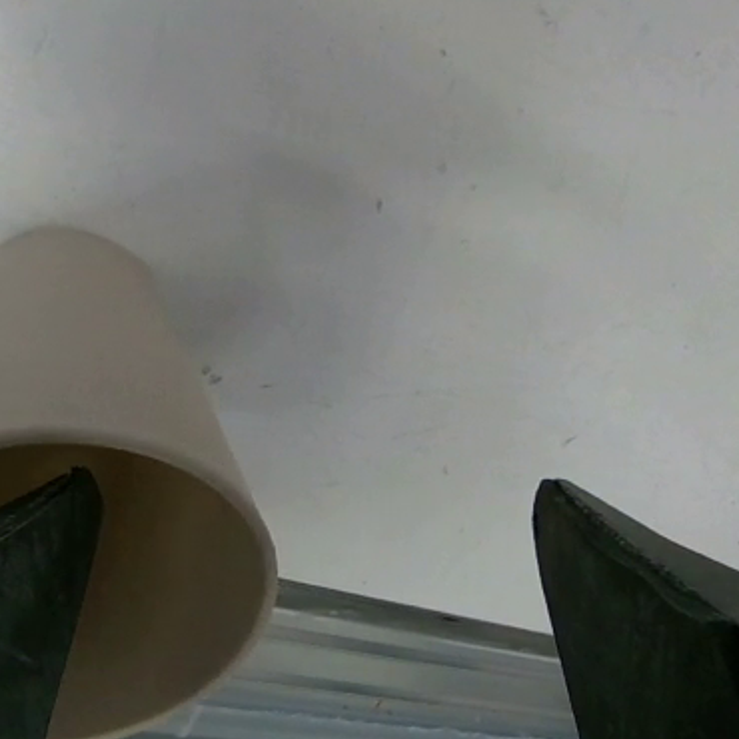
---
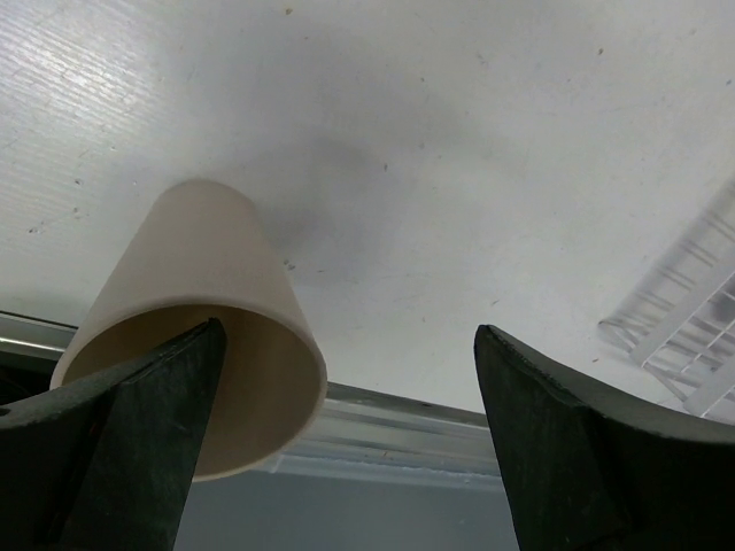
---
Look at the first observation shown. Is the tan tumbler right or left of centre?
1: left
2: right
1: left
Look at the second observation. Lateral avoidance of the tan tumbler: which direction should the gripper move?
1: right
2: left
1: right
